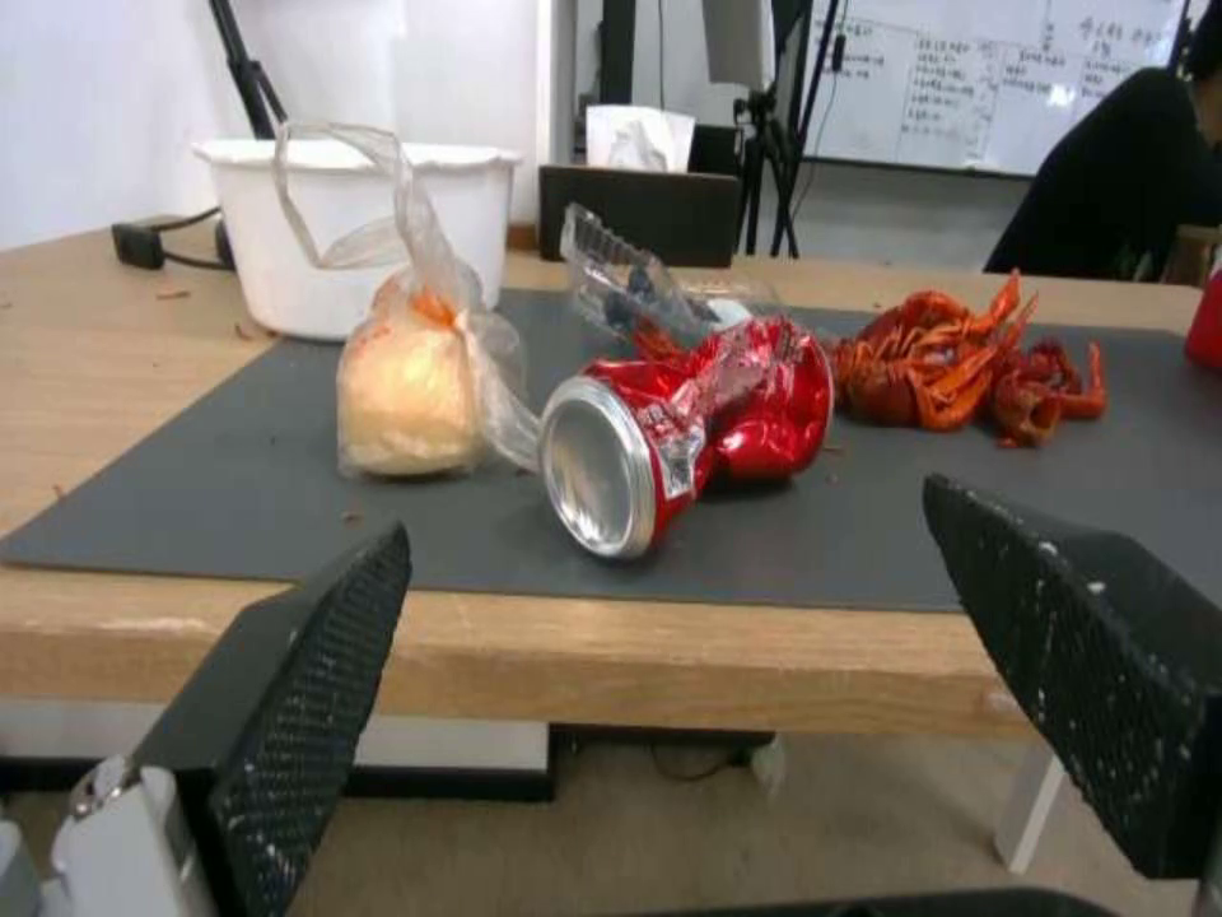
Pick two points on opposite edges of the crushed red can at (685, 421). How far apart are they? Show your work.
Physical span ~ 13.4 cm
Edge pixels: (549, 493), (822, 351)
Apparent span = sqrt((822 - 549)**2 + (493 - 351)**2) = 308 px
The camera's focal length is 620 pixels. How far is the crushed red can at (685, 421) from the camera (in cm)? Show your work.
Distance = focal length * physical span / apparent span = 620 * 13.4 / 308 = 27.0 cm
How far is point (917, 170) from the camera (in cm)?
245.1
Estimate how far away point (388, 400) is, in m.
0.264
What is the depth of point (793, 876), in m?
1.080
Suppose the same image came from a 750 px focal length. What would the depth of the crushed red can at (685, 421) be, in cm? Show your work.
Distance = focal length * physical span / apparent span = 750 * 13.4 / 308 = 32.6 cm
